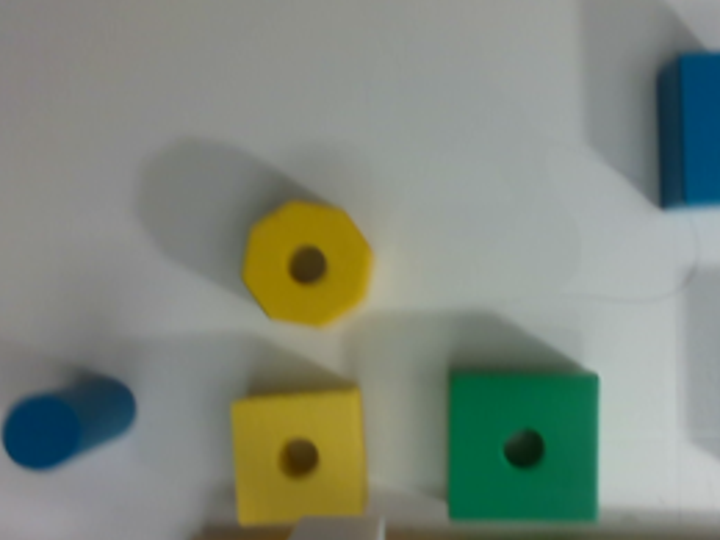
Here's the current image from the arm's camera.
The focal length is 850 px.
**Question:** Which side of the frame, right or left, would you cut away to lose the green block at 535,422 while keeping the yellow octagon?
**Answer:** Right.

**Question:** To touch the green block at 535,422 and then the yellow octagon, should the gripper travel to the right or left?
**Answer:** Left.

